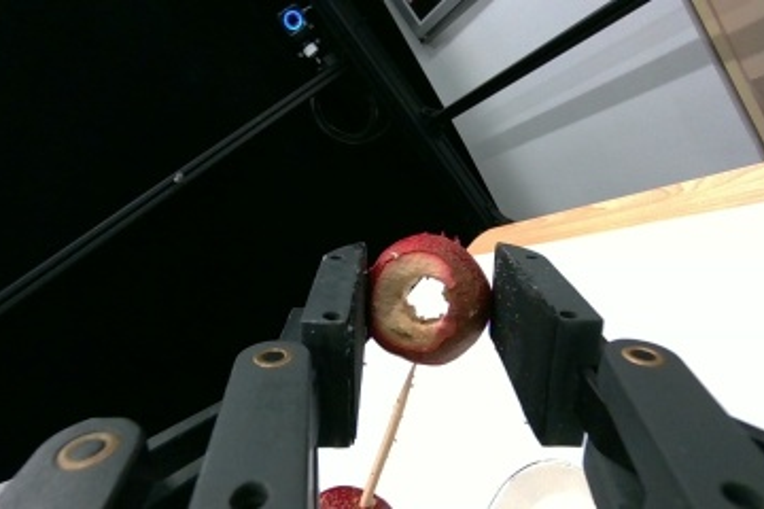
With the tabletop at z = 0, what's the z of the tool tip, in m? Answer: 0.171m.
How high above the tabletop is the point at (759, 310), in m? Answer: 0.000m.
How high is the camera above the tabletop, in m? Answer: 0.209m.
